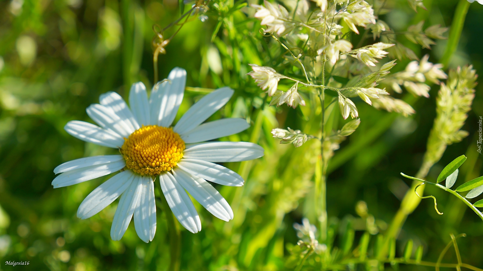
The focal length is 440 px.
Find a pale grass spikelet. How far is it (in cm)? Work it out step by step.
Pixel: (450, 112)
Edge pixels: (428, 170), (470, 65)
Apparent span = sqrt((470 - 428)^2 + (170 - 65)^2) = 113 px
Real span ≈ 3.1 cm
Distance = focal length * real span / apparent span = 440 * 3.1 / 113 = 12.1 cm
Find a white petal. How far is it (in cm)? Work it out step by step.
Pixel: (224, 151)
Edge pixels: (184, 152), (262, 150)
Apparent span = sqrt((262 - 184)^2 + (152 - 150)^2) = 78 px
Real span ≈ 1.9 cm
Distance = focal length * real span / apparent span = 440 * 1.9 / 78 = 10.7 cm
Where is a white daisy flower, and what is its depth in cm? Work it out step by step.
Pixel: (157, 155)
Edge pixels: (53, 180), (259, 145)
Apparent span = sqrt((259 - 53)^2 + (180 - 145)^2) = 209 px
Real span ≈ 5.0 cm
Distance = focal length * real span / apparent span = 440 * 5.0 / 209 = 10.5 cm
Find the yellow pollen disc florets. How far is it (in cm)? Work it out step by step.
Pixel: (152, 150)
Edge pixels: (123, 155), (184, 144)
Apparent span = sqrt((184 - 123)^2 + (155 - 144)^2) = 62 px
Real span ≈ 1.5 cm
Distance = focal length * real span / apparent span = 440 * 1.5 / 62 = 10.6 cm
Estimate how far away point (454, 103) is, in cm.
11.8
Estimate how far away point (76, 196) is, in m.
0.163
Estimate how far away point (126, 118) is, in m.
0.117
